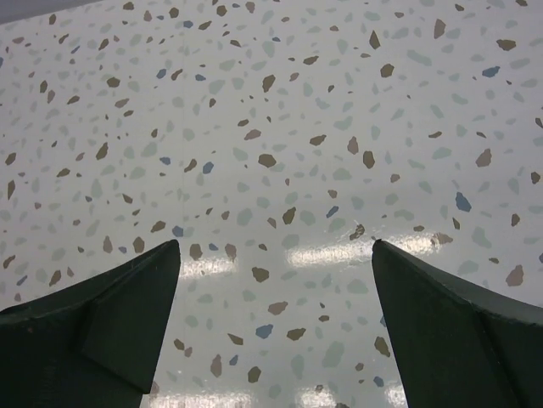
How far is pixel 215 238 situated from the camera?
0.369m

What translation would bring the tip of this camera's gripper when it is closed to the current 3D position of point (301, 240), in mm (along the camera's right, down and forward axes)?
(26, 14, 203)

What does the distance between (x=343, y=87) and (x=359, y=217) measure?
157 millimetres

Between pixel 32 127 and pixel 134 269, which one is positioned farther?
pixel 32 127

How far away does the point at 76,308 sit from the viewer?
2.96 inches

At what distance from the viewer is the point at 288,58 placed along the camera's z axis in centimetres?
41.2

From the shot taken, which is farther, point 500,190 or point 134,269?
point 500,190

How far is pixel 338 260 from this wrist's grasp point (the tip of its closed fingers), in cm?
20.4

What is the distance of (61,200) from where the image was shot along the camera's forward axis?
16.45 inches

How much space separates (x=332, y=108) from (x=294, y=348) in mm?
263

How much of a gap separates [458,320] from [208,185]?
337 mm

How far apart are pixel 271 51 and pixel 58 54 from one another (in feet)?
1.053

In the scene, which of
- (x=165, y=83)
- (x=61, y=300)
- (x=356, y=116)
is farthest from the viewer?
(x=165, y=83)

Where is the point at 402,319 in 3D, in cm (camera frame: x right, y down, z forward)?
(4.3, 3.8, 11.4)

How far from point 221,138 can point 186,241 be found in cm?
12.9

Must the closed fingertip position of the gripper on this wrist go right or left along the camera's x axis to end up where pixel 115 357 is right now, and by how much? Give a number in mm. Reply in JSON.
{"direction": "left", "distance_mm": 43}

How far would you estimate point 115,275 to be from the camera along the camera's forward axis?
0.329 feet

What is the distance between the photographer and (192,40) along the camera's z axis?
447 mm

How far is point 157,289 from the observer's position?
0.399 ft

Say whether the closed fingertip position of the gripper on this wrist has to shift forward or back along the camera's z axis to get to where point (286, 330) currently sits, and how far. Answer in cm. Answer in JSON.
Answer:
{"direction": "forward", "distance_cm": 18.2}

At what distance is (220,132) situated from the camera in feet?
1.320

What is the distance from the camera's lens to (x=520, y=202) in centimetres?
32.4

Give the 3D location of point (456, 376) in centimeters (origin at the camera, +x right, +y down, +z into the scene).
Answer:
(4.3, 4.0, 8.0)

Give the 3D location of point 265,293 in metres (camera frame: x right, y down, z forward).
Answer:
(-0.014, 0.087, 0.345)

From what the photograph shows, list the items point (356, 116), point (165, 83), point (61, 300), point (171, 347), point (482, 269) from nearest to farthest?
point (61, 300) < point (482, 269) < point (171, 347) < point (356, 116) < point (165, 83)

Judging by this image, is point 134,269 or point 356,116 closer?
point 134,269

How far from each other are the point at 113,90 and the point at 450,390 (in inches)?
19.56
